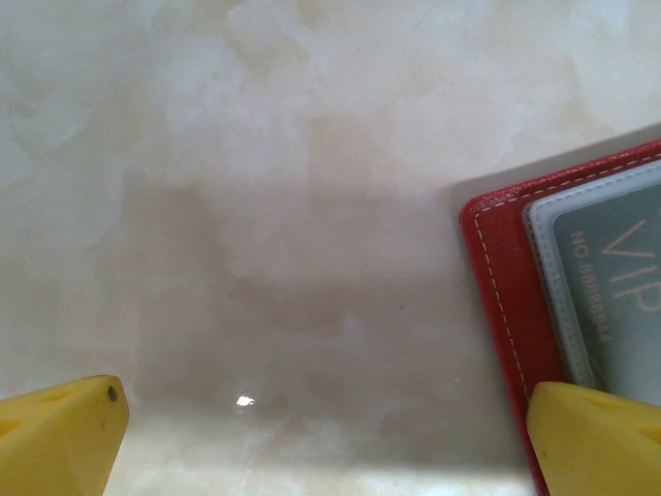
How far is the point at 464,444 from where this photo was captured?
103 millimetres

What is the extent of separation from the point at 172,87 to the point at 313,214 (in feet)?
0.151

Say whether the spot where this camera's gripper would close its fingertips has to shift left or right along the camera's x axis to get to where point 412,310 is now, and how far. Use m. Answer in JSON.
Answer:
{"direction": "right", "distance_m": 0.021}

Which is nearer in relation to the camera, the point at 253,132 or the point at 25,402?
the point at 25,402

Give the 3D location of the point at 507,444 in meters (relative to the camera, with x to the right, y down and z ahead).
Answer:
(0.047, 0.049, 0.102)

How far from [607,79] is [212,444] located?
0.132m

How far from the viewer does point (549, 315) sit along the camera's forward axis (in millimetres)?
95

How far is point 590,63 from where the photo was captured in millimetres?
91

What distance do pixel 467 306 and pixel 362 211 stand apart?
0.035m

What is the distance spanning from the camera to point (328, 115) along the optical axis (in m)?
0.096

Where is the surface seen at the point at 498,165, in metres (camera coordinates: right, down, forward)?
(0.041, -0.020, 0.095)

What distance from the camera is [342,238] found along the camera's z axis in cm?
9.9

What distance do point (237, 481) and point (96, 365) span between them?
1.93 inches

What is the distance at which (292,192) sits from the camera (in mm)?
99

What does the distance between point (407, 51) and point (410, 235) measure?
1.68 inches

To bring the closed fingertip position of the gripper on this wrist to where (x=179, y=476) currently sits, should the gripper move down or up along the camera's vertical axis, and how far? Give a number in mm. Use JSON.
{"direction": "down", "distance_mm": 27}

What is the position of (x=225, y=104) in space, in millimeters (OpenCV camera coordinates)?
(-24, -35, 98)

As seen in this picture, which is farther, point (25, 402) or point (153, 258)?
point (153, 258)

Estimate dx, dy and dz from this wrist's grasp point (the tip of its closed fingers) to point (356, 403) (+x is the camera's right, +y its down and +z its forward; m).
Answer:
(0.008, 0.005, 0.010)

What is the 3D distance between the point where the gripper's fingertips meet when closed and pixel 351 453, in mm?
23

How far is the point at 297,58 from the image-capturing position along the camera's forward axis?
95 millimetres

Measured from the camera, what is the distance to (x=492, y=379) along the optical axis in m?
0.101

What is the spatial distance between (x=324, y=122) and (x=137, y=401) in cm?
8.8

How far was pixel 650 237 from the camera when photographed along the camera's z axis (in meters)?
0.088

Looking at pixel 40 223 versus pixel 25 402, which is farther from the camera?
pixel 40 223
